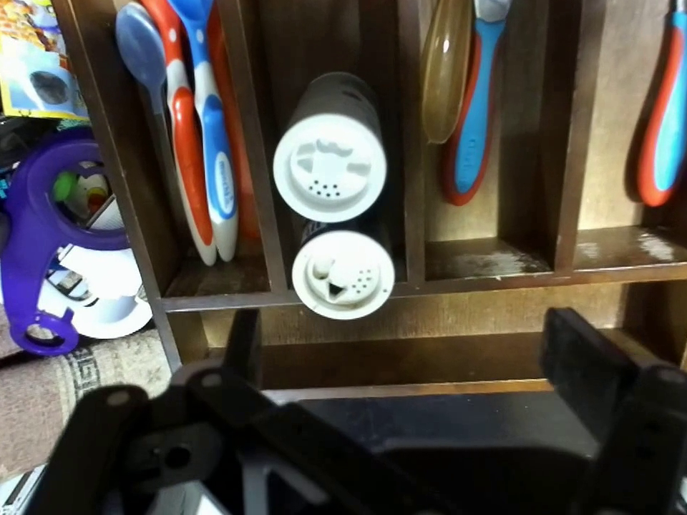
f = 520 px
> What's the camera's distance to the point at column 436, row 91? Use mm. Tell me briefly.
Close to 245mm.
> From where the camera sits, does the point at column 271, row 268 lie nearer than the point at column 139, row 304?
Yes.
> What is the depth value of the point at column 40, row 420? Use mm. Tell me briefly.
The depth is 790mm.
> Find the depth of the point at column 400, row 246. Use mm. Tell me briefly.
Its depth is about 267mm.
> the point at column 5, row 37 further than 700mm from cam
No.
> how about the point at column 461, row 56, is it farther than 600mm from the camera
No.
